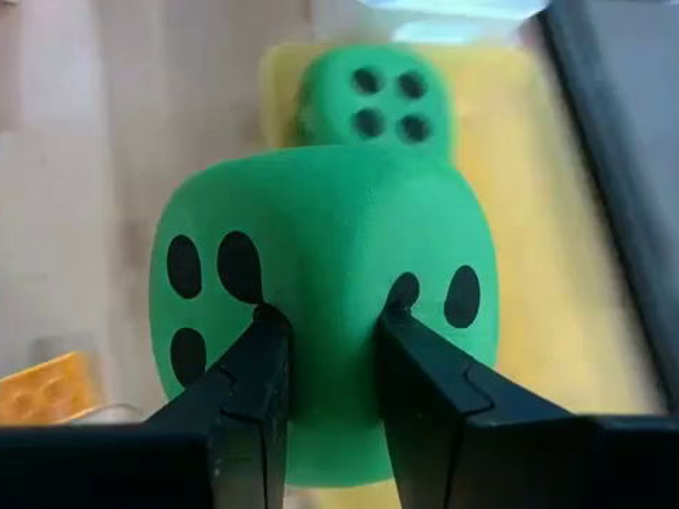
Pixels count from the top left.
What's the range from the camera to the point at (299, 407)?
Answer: About 0.093 m.
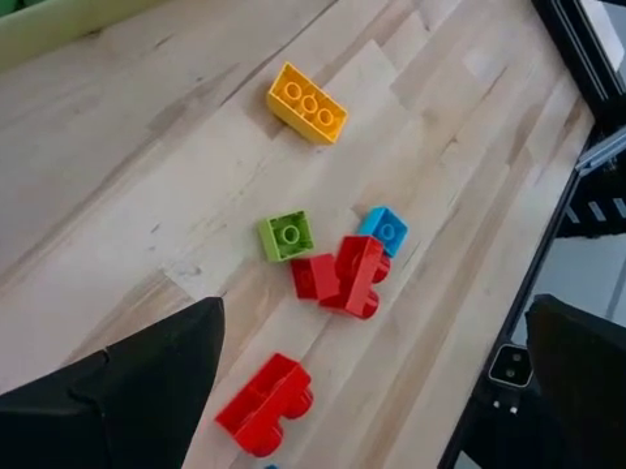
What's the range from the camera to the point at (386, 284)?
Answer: About 0.377 m.
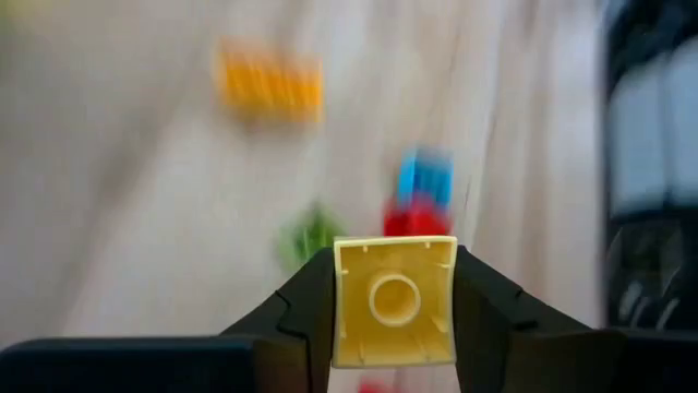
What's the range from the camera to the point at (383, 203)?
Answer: About 0.248 m.
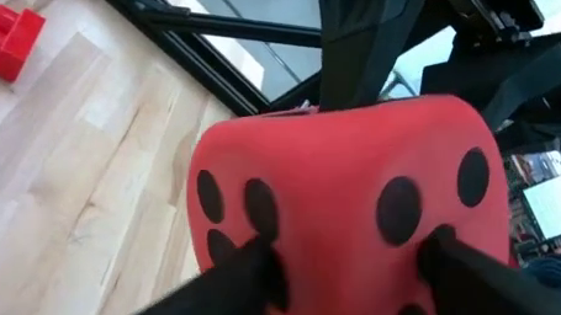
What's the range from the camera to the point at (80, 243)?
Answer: About 0.363 m.
